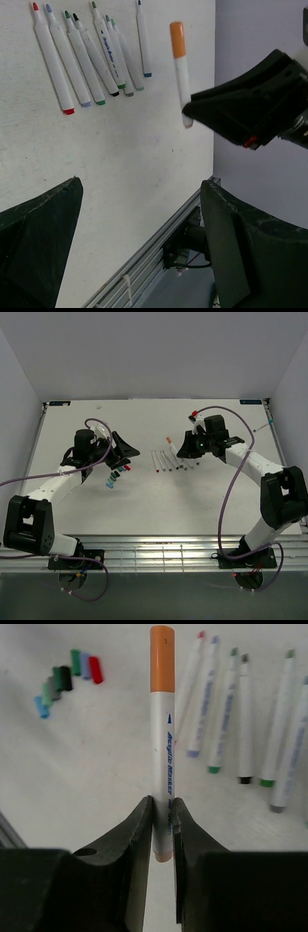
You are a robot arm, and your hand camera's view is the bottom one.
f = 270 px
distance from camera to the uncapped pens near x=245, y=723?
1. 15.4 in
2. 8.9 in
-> 2.
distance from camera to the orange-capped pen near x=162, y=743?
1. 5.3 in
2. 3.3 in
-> 1.
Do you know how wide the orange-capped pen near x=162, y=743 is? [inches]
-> 0.4 in.
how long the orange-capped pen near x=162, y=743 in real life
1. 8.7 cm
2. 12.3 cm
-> 2.
